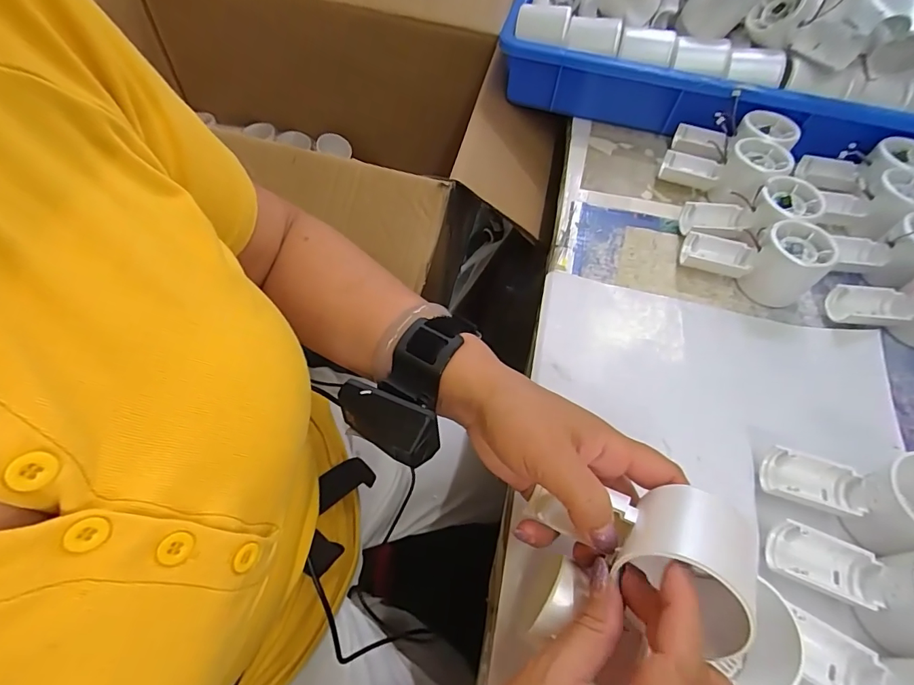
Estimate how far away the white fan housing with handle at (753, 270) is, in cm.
42.0
